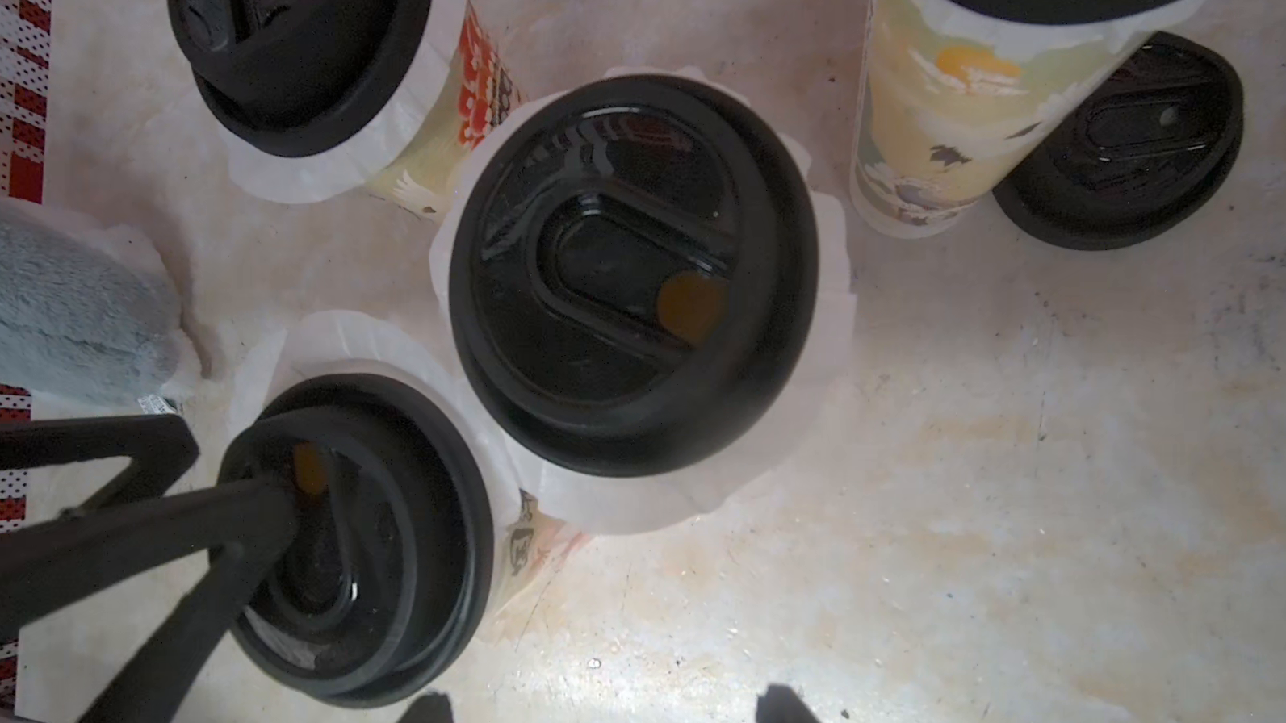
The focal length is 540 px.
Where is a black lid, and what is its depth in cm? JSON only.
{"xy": [633, 281], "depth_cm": 12.0}
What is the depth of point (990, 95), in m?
0.15
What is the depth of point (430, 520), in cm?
13.8
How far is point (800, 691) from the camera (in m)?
0.28
